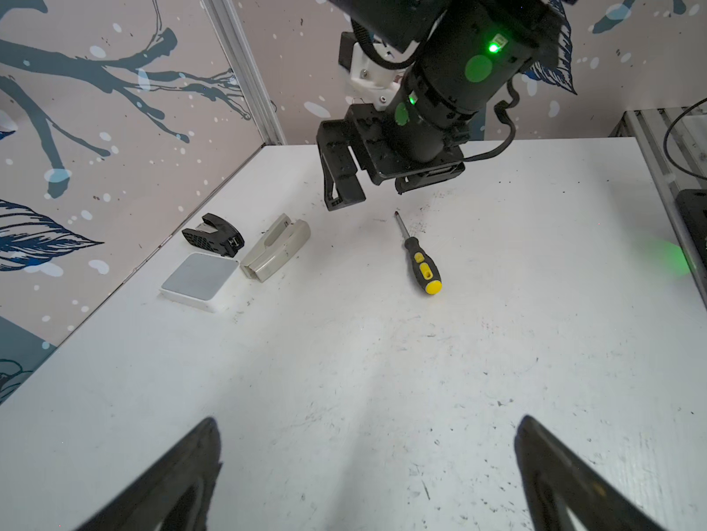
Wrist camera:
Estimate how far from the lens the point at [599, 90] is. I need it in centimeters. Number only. 45.7
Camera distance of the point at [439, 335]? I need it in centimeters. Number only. 29.9
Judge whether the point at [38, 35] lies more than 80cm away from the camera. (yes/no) no
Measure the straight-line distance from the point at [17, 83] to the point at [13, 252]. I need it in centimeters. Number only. 20.6
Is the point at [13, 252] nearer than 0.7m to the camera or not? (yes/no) yes
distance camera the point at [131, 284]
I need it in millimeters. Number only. 476
